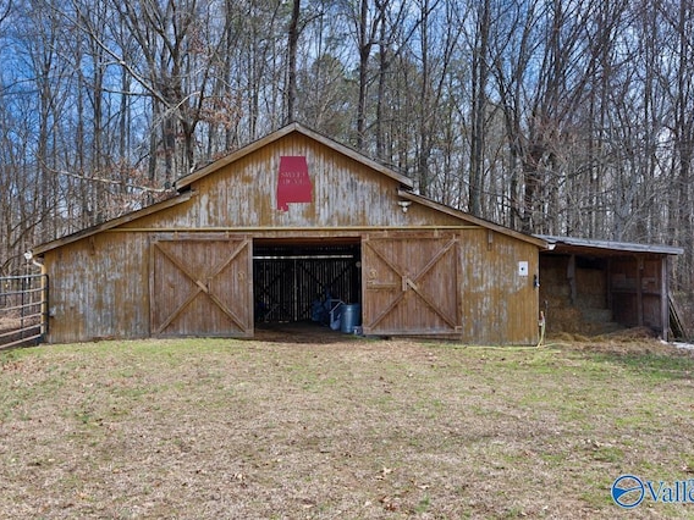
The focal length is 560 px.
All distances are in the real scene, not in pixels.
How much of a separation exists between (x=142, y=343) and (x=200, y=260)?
2198 mm

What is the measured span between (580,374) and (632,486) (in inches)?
190

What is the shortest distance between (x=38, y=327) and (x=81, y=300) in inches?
44.4

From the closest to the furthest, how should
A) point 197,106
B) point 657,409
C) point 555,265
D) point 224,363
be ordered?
point 657,409 < point 224,363 < point 555,265 < point 197,106

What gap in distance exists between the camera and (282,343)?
1198 centimetres

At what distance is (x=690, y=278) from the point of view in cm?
1895

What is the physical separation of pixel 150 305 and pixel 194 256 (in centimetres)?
140

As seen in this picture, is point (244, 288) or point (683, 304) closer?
point (244, 288)

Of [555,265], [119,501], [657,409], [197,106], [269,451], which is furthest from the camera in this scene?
[197,106]

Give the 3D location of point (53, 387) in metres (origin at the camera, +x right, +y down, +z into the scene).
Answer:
(-3.97, 1.73, 7.57)

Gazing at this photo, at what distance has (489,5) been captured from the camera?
2297cm

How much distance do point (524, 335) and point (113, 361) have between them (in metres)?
8.48

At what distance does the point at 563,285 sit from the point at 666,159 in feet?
29.8

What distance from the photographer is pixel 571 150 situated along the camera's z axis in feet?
68.7

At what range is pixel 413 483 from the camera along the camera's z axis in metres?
4.30

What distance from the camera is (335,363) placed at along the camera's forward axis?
9586mm

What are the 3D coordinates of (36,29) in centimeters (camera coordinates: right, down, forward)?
(-1344, -995, 2420)

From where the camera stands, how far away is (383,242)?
1248cm

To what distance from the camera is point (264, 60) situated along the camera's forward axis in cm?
2387

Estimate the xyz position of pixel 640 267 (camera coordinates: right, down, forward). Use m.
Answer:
(7.56, 0.20, 14.41)

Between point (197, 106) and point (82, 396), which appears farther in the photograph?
point (197, 106)

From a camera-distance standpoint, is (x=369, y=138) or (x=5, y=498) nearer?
(x=5, y=498)

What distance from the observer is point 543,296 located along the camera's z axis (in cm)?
1479
